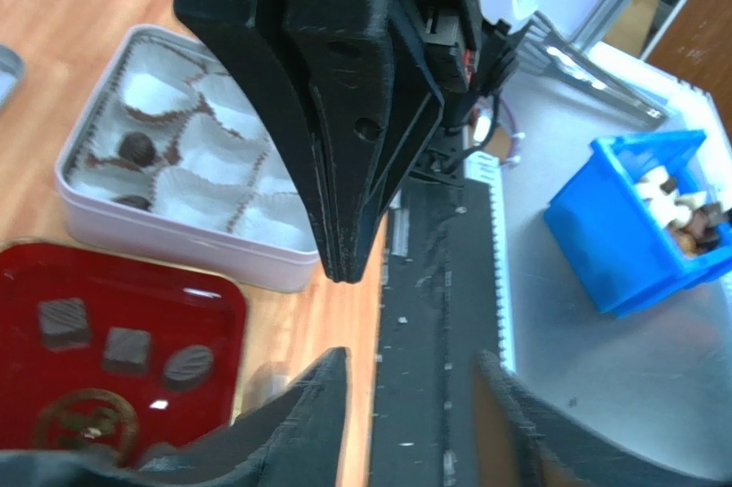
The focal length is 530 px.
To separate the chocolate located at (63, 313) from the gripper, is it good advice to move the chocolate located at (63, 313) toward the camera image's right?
no
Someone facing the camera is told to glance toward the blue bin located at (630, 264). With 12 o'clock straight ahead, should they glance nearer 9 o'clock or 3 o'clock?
9 o'clock
